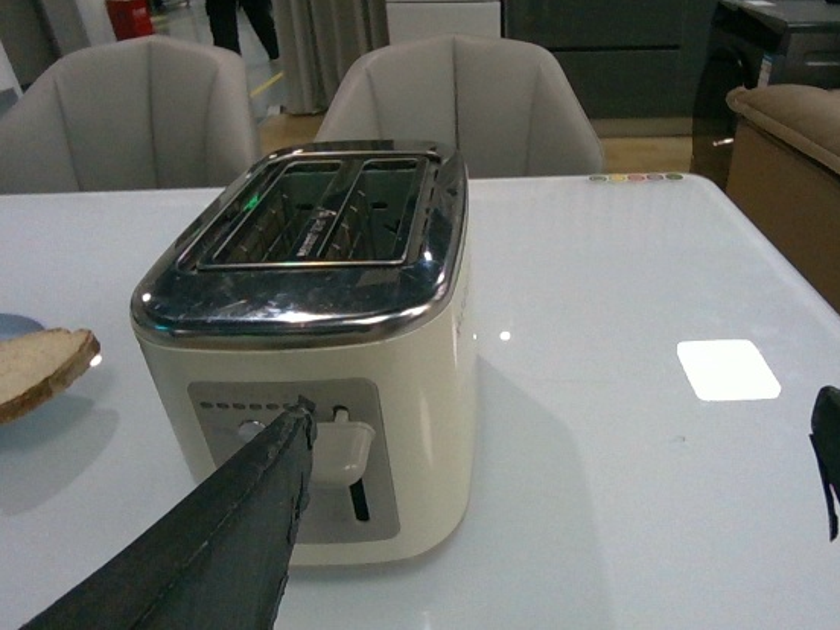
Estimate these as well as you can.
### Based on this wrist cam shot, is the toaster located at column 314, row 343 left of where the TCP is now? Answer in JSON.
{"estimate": true}

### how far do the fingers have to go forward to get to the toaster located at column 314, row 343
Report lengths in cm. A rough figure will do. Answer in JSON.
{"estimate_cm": 13}

